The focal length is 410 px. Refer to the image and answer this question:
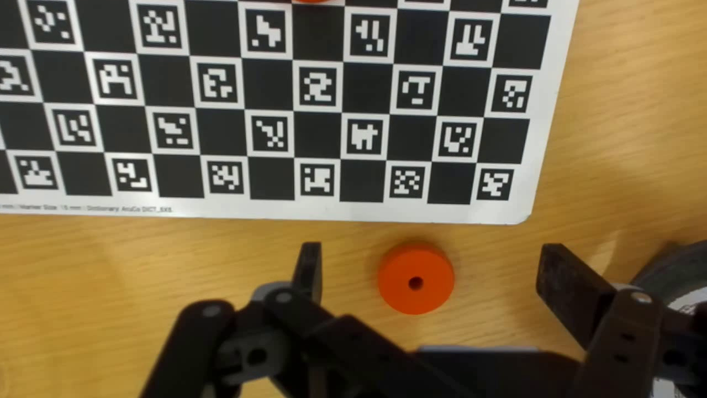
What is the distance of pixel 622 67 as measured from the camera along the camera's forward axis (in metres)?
0.17

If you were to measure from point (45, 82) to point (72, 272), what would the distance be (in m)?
0.09

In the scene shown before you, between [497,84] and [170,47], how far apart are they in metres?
0.13

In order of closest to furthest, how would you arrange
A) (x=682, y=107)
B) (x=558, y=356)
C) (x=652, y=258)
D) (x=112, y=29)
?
(x=558, y=356) < (x=112, y=29) < (x=682, y=107) < (x=652, y=258)

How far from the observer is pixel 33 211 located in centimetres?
18.0

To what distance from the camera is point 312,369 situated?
9.5 centimetres

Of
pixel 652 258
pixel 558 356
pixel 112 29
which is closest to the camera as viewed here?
pixel 558 356

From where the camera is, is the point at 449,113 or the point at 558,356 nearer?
the point at 558,356

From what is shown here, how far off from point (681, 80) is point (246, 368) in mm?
211

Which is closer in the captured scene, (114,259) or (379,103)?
(379,103)

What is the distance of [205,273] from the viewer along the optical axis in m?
0.20

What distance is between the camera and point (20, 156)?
0.17m

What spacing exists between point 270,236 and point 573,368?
0.14 m

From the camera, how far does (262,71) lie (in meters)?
0.16

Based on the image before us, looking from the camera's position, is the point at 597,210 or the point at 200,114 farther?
the point at 597,210

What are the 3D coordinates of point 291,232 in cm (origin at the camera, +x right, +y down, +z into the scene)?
(-3.0, 1.5, 19.5)

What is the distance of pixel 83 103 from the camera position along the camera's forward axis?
0.16 m

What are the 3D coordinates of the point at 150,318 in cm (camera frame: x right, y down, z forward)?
(-10.5, 6.0, 20.8)

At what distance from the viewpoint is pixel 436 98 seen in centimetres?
16.7

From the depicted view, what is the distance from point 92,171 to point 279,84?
0.294 ft

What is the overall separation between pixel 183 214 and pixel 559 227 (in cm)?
17.9

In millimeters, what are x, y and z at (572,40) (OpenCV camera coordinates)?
(92, -68, 171)

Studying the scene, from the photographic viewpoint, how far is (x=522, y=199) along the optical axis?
186 millimetres
